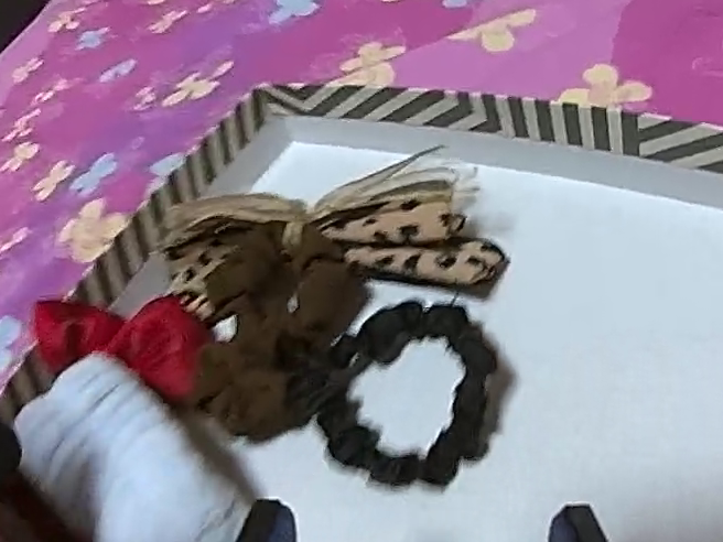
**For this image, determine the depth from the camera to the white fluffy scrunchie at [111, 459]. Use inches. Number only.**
7.6

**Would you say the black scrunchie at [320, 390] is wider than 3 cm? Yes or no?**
yes

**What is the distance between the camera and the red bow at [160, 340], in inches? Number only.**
9.5

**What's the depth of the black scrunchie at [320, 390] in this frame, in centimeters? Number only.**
21.4

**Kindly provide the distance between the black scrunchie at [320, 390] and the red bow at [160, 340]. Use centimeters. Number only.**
7.2

